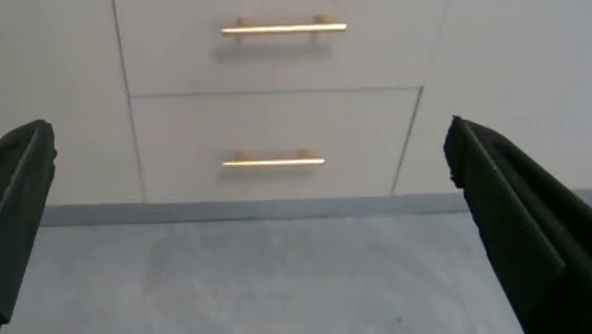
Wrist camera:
Query: Which is farther away in this picture, the spot at pixel (x=192, y=291) or the drawers at (x=284, y=7)?
Result: Between the spot at pixel (x=192, y=291) and the drawers at (x=284, y=7), the more distant from the lens is the spot at pixel (x=192, y=291).
Query: Find the distance between the spot at pixel (x=187, y=101) and the camera. No need to be exact.
Result: In this image, the depth of the spot at pixel (x=187, y=101) is roughly 71 cm.
Query: Give the depth of the spot at pixel (x=276, y=184) relative to the camera. No need to be exact.
Result: The spot at pixel (x=276, y=184) is at a depth of 86 cm.
Query: Tell me: the spot at pixel (x=10, y=115) or the spot at pixel (x=415, y=210), which is nearer the camera?
Result: Comparing how far the spot at pixel (x=10, y=115) and the spot at pixel (x=415, y=210) are from the camera, the nearer is the spot at pixel (x=10, y=115).
Query: Where along the depth axis is the spot at pixel (x=272, y=171), counting from the camera? No need to be exact.
Result: The estimated depth of the spot at pixel (x=272, y=171) from the camera is 84 cm.
